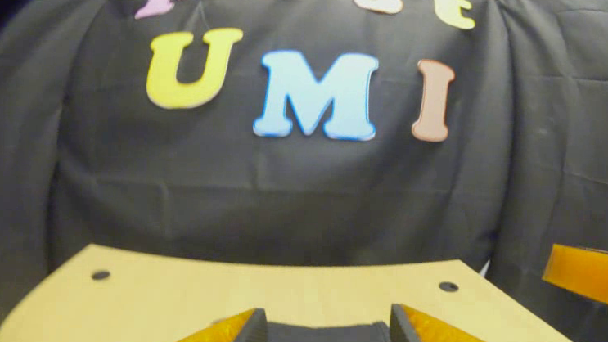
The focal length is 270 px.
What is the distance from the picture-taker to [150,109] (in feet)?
2.00

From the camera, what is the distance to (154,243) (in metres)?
0.68

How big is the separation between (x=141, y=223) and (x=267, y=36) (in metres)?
0.69

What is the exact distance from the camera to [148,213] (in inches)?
25.91

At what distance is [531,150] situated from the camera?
586 mm

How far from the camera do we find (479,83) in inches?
23.65

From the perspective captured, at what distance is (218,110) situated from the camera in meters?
0.63

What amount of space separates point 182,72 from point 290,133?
0.36 meters

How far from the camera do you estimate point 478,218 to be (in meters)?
0.68

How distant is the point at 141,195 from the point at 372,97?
0.70 metres

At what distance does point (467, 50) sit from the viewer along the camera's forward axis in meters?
0.60

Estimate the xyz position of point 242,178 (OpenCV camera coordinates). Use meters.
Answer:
(-0.158, 0.020, 0.658)

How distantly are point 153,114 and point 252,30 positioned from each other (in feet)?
1.19

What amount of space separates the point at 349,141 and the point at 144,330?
0.66 metres

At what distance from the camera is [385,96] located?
2.106 ft

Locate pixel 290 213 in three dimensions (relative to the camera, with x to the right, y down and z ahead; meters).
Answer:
(-0.038, 0.128, 0.682)

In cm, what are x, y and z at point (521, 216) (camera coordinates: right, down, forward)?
(70.6, 14.8, 62.4)

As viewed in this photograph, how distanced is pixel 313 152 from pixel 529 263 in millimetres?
911
